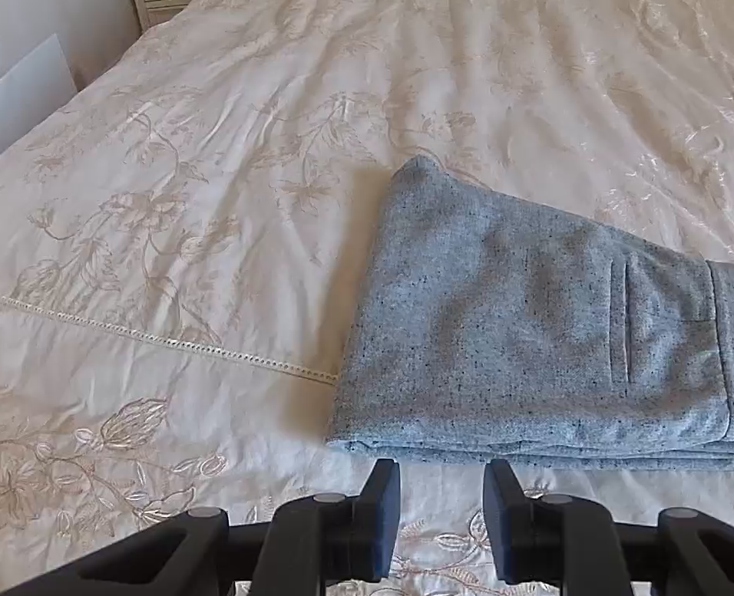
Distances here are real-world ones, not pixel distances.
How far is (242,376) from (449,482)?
0.168m

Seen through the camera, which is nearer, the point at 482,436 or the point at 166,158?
the point at 482,436

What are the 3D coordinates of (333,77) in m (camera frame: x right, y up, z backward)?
(-0.046, 0.267, -0.652)

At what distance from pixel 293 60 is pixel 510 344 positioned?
495mm

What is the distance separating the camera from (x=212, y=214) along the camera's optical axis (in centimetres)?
51.0

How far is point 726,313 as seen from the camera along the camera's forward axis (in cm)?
36.9

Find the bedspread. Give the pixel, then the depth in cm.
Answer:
(591, 70), 65.2 cm

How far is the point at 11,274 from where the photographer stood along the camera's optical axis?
1.589ft

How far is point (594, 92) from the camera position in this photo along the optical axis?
614 mm

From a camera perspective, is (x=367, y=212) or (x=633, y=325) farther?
(x=367, y=212)

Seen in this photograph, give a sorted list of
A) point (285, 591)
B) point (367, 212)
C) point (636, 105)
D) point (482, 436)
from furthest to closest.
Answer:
point (636, 105), point (367, 212), point (482, 436), point (285, 591)

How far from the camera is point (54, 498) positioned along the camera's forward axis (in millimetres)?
346

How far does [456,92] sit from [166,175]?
1.081 feet

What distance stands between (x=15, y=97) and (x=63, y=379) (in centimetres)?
126.8

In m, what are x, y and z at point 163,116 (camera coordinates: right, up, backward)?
(-0.245, 0.216, -0.623)

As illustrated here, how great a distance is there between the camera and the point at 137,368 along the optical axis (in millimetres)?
411

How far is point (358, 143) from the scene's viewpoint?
0.560 metres

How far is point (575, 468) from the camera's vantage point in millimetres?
321
